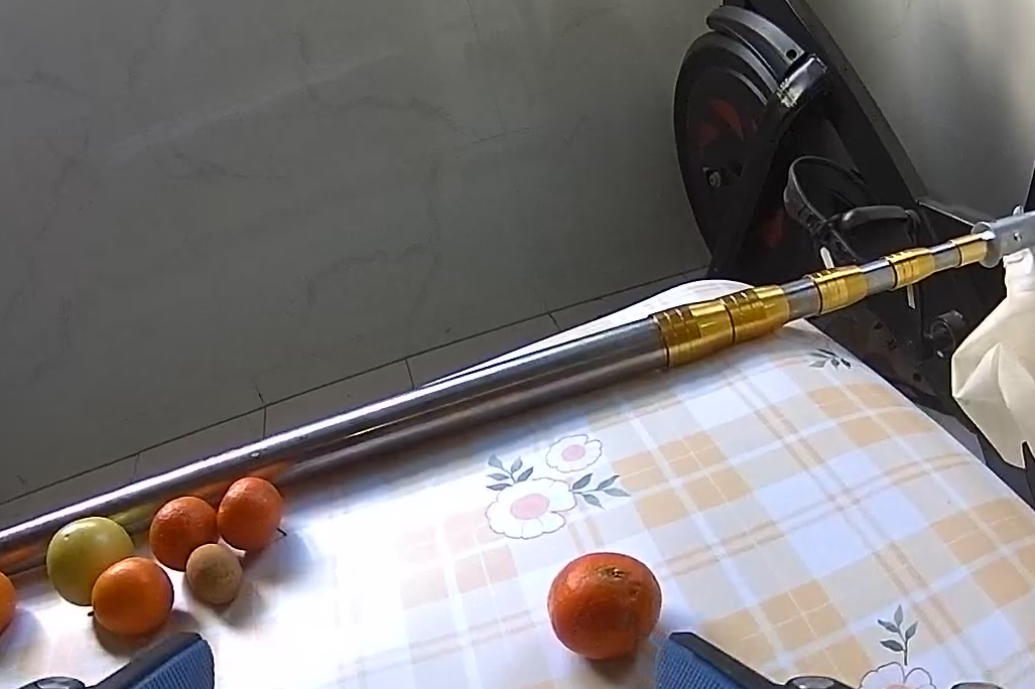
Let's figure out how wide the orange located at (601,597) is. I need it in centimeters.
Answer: 3.8
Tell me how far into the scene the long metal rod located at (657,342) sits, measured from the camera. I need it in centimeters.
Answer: 37.1
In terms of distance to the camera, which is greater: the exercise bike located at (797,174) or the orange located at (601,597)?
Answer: exercise bike
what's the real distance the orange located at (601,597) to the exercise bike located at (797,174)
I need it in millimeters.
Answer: 533
